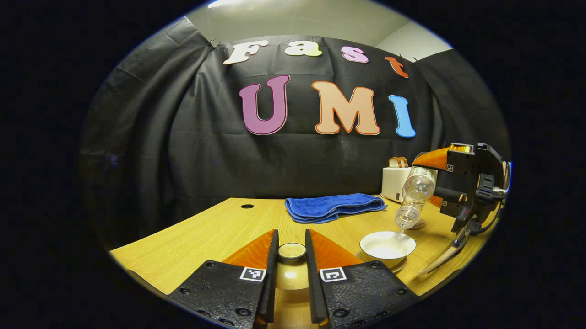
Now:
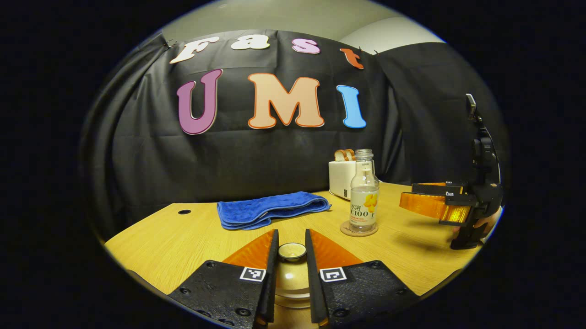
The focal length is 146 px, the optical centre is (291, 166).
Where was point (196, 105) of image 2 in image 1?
[262, 108]
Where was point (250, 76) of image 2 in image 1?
[313, 84]
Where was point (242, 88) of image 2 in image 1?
[305, 94]
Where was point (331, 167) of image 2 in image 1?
[385, 173]
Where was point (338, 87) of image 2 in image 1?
[389, 97]
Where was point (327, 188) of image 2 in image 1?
[379, 192]
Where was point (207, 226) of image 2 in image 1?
[277, 219]
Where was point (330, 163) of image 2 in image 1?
[384, 169]
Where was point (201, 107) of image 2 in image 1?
[268, 109]
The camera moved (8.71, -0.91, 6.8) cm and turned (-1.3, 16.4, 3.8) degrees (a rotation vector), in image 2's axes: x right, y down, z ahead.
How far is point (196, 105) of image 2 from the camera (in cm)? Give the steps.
In image 1: (262, 108)
Lens distortion: too large to triangulate
Depth by eye ≈ 50.2 cm
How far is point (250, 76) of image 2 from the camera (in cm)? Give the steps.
In image 1: (313, 84)
Lens distortion: too large to triangulate
Depth by eye ≈ 54.6 cm
